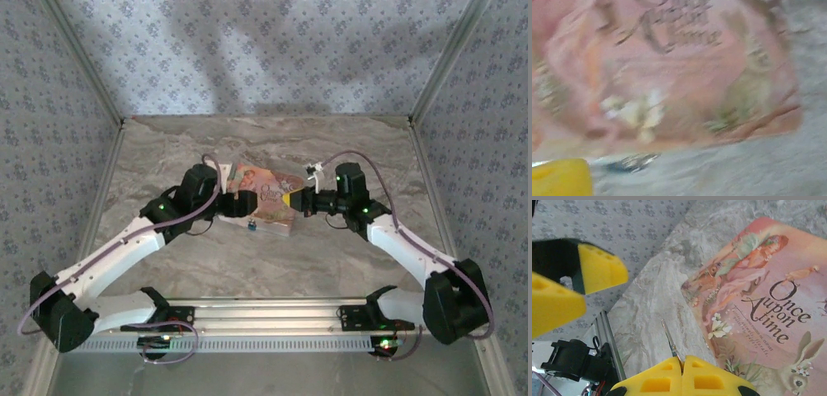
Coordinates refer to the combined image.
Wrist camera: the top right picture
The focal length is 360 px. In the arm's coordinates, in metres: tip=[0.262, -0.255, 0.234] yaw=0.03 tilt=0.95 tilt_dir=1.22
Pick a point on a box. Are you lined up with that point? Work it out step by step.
Box: pixel (614, 7)
Spot straight below the gripper: (604, 190)
Gap right in the picture ≈ -0.022 m (measured in the arm's xy plane; from this camera angle, the point appears right of the landing spot)
Gap up in the picture ≈ 0.110 m
Picture right, in the arm's axes = (cos(yaw), sin(yaw)) = (cos(0.03), sin(0.03)) = (1.000, 0.030)
Picture up, in the arm's axes = (-sin(yaw), cos(yaw)) = (-0.030, 1.000)
Move = gap right · picture right + gap up · picture up = -0.022 · (1.000, 0.030) + 0.110 · (-0.030, 1.000) = (-0.025, 0.109) m
Target = tip + move = (0.262, -0.255) + (-0.025, 0.109) = (0.237, -0.146) m
Distance to move = √((-0.025)² + 0.109²) = 0.112 m
Lined up (within 0.02 m)? 0.112 ≥ 0.02, so no
